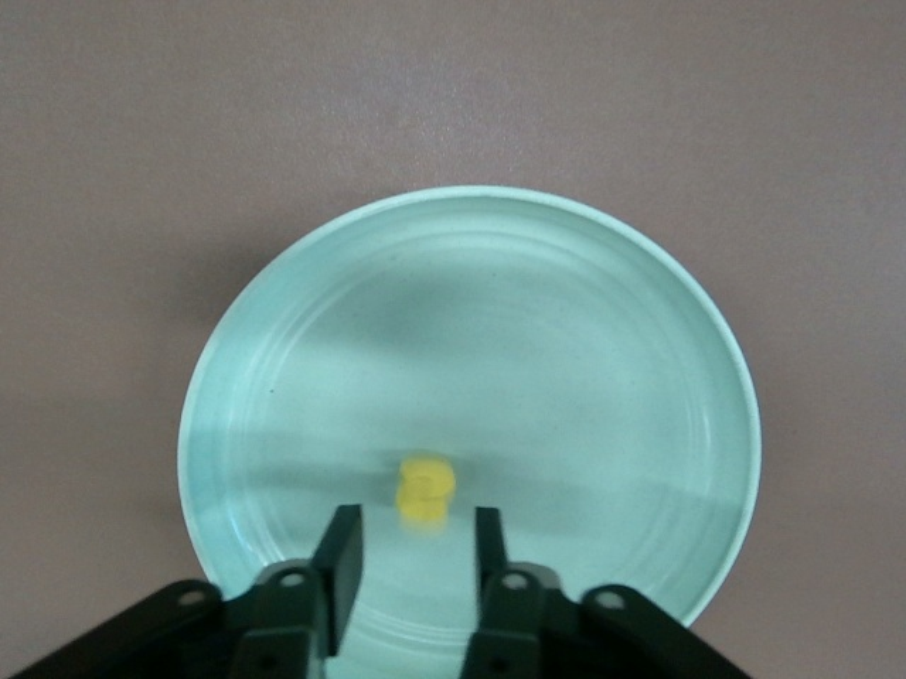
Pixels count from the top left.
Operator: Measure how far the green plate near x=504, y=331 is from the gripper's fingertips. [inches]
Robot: 3.0 in.
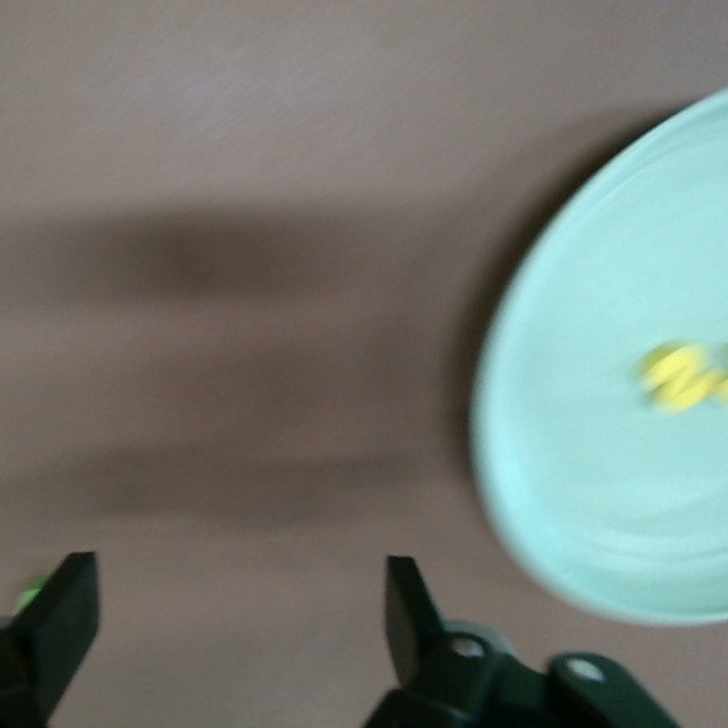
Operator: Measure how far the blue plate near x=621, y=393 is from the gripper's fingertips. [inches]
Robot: 6.1 in.
